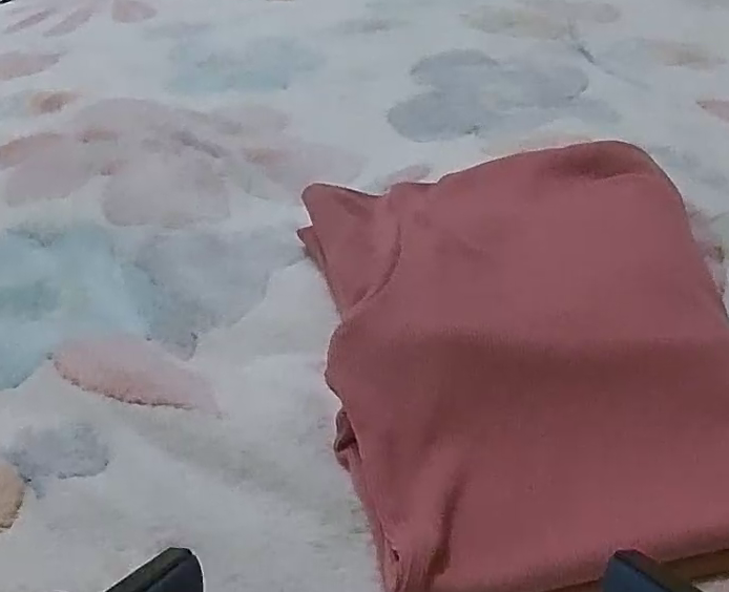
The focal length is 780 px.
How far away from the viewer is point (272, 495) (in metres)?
0.294

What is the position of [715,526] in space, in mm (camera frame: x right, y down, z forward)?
(128, 82, 254)

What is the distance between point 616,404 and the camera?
30.2 cm

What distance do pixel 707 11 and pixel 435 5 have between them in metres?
0.310

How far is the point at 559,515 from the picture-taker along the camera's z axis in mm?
272

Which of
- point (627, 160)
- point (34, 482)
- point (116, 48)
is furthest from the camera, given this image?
point (116, 48)

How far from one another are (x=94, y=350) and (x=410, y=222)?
0.172 meters

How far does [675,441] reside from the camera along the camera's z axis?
0.292m

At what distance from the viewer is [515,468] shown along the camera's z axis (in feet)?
0.951

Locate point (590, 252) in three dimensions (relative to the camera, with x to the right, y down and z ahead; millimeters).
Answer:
(108, -22, 361)

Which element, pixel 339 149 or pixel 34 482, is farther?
pixel 339 149

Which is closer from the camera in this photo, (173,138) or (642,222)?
(642,222)

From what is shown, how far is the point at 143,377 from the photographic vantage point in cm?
34.3

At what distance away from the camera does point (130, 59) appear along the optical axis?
2.520 feet

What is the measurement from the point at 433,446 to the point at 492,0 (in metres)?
0.668

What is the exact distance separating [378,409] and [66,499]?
0.130 meters

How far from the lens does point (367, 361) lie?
1.029 feet

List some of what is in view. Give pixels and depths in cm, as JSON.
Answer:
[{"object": "flowered bedspread", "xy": [293, 20], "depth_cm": 82.2}, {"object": "pink-red garment", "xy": [555, 377], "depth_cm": 30.9}]
